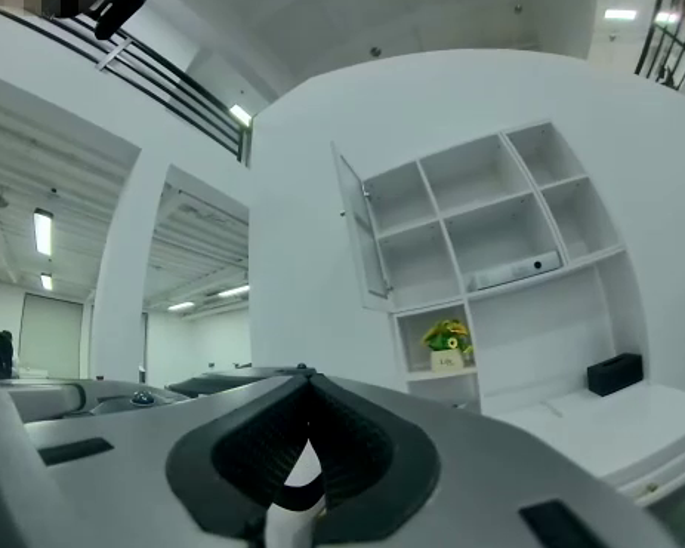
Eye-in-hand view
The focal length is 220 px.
Operator: Am I right that the spot at pixel <290, 76> is closer to the camera than the white shelf cabinet at <486, 243>, or not? (Y/N)
Robot: N
Operator: So how far is the white shelf cabinet at <486, 243> from the spot at pixel <164, 176>?
Robot: Estimated: 6.0 feet.
Operator: Tell me how far it is between the spot at pixel <309, 215> and the spot at pixel <271, 249>.
Robot: roughly 1.2 feet
Operator: Need depth of the spot at pixel <466, 142> from the camera.
Robot: Looks like 2.9 feet.
Operator: What's the distance to the spot at pixel <271, 249> from the camera position?
Robot: Approximately 5.1 feet.
Operator: From the camera's point of view, is the spot at pixel <215, 175> more than 3 feet away? (Y/N)
Robot: Y
Operator: Farther one, the spot at pixel <188, 174> or the spot at pixel <164, 176>?
Robot: That's the spot at pixel <188, 174>.
